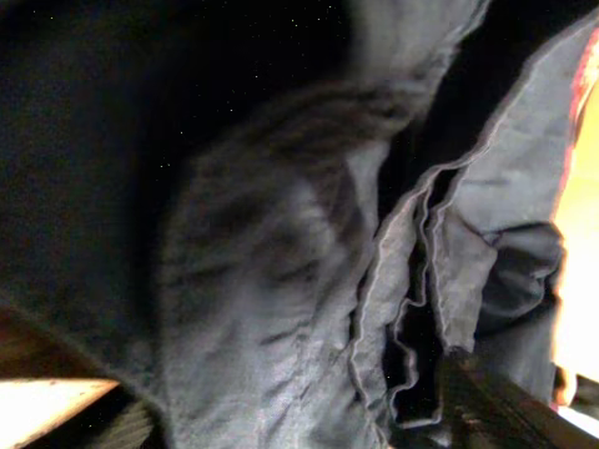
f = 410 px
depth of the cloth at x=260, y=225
Maybe 10 centimeters.

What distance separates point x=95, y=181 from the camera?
Its depth is about 7 centimeters.

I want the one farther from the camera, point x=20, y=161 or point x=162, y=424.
It would be point x=162, y=424.

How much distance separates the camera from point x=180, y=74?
That's 8 centimeters.

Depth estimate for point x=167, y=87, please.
About 7 centimeters.

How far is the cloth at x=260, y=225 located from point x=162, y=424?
I'd say 5 centimeters.

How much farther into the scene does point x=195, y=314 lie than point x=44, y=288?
It's 2 centimeters farther away.

